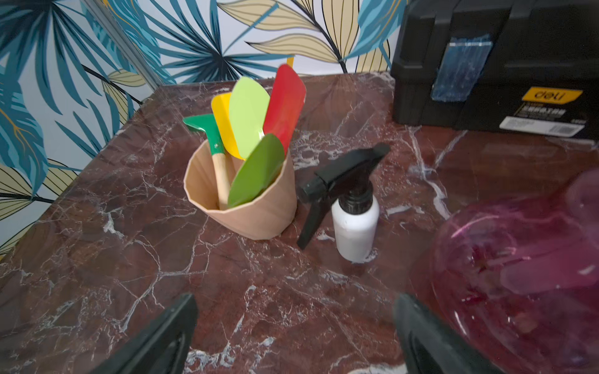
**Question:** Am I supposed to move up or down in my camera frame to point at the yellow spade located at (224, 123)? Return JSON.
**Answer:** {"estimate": "up"}

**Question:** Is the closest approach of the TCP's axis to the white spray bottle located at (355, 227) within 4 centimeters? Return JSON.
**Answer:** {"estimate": false}

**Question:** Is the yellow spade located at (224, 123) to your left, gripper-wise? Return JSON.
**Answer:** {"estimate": true}

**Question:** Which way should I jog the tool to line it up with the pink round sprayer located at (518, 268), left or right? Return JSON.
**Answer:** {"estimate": "right"}

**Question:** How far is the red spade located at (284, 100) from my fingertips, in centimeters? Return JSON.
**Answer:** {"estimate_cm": 19.4}

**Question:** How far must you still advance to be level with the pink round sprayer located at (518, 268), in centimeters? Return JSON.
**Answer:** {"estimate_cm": 5.3}

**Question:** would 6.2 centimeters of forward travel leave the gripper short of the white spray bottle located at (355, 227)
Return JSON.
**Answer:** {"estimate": true}

